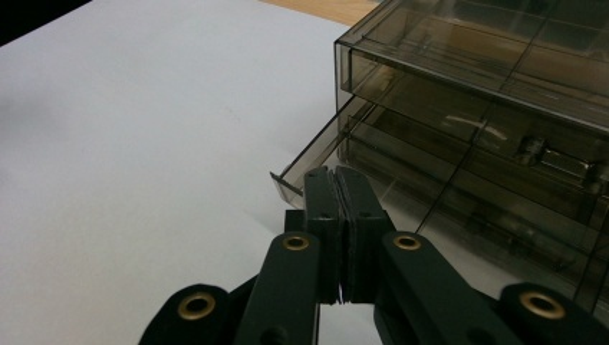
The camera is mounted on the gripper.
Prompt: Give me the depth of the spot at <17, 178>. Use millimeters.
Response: 279 mm.

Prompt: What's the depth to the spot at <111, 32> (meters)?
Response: 0.416 m.

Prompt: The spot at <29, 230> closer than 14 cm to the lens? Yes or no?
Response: No.

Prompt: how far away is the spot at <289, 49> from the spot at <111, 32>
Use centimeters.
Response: 25.7 cm.

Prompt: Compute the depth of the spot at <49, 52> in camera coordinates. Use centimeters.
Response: 40.6 cm.

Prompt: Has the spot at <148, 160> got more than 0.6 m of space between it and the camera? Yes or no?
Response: No.

